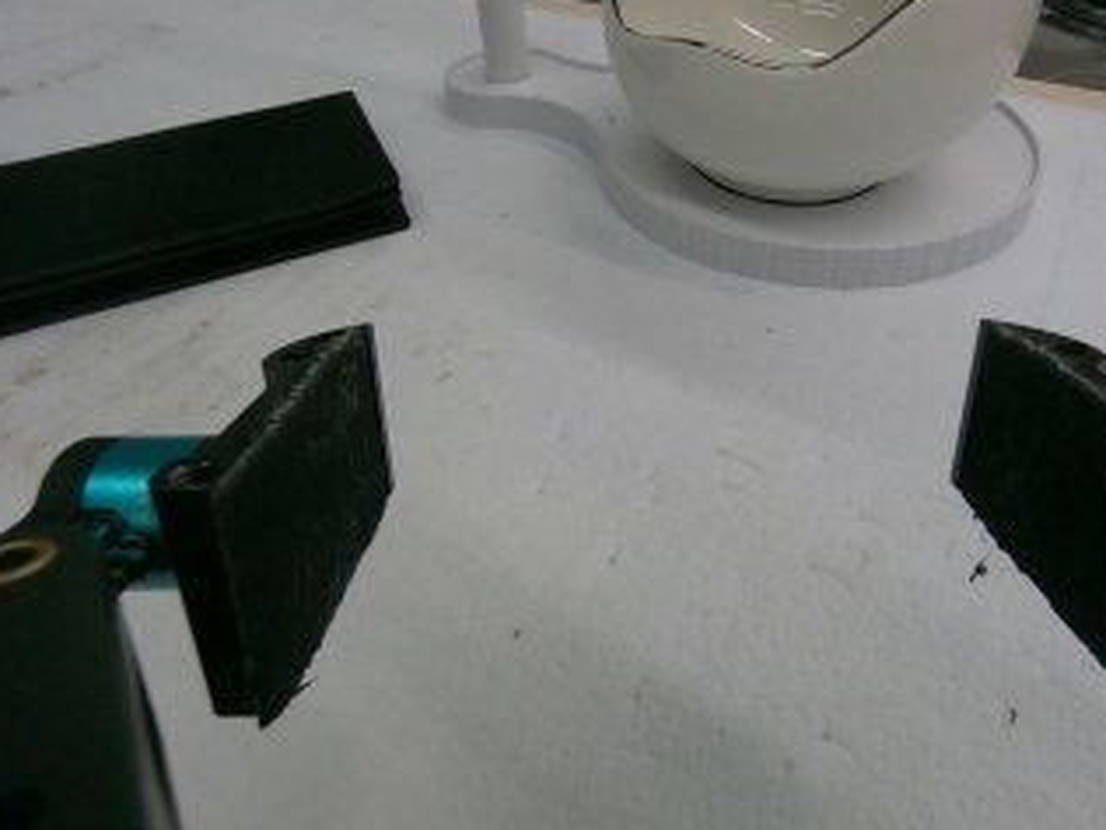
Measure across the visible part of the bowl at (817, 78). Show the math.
True size ≈ 10.9 cm
Edges: (628, 96), (995, 96)
Apparent size = 995 − 628 = 367 px
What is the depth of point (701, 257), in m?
0.259
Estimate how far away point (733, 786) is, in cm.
14.1
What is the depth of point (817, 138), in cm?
22.0
